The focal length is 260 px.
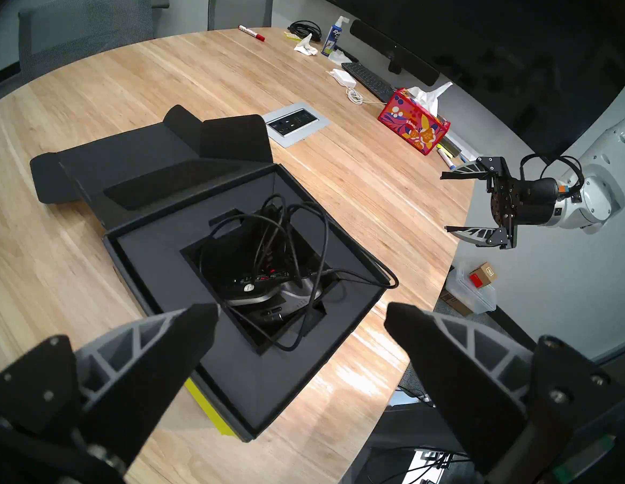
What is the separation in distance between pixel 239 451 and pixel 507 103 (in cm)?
136.5

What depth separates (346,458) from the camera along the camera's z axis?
321mm

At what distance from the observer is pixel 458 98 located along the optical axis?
1.122 m

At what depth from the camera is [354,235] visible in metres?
0.552

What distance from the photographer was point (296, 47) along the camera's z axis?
105.1 centimetres

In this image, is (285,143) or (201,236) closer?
(201,236)

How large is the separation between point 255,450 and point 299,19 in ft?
5.824

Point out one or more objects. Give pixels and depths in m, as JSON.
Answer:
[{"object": "mouse", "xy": [262, 288], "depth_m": 0.261}]

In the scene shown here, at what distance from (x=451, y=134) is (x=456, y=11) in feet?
1.743

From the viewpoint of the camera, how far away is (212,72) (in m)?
0.688

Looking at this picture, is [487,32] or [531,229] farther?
[531,229]

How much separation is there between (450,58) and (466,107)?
266 mm

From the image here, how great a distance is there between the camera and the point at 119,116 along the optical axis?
1.548ft

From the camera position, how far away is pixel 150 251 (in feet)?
0.740

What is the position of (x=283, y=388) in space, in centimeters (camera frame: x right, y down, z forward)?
(-2.4, 12.3, 21.1)

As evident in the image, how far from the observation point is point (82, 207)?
0.350m

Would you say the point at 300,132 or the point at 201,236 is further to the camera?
the point at 300,132

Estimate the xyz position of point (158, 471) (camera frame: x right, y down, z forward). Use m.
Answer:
(-0.172, 0.260, 0.233)
